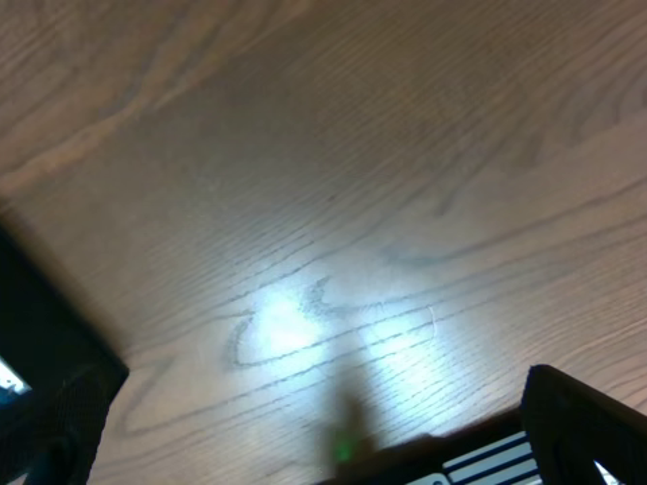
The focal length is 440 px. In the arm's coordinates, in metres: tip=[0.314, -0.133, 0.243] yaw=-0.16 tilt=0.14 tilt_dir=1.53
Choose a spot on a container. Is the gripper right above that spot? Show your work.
Container: pixel (4, 310)
Where the gripper would land: (317, 191)
Gap right in the picture ≈ -0.232 m
Gap up in the picture ≈ -0.082 m
Picture right, in the arm's axes = (cos(yaw), sin(yaw)) = (cos(-0.16), sin(-0.16)) = (0.987, -0.159)
Picture up, in the arm's axes = (-sin(yaw), cos(yaw)) = (0.159, 0.987)
Move = gap right × picture right + gap up × picture up = -0.232 × (0.987, -0.159) + (-0.082) × (0.159, 0.987) = (-0.242, -0.044) m
Target = tip + move = (0.314, -0.133) + (-0.242, -0.044) = (0.072, -0.177) m
Distance to move = √((-0.242)² + (-0.044)²) = 0.246 m
Lined up (within 0.02 m)? 0.246 ≥ 0.02, so no
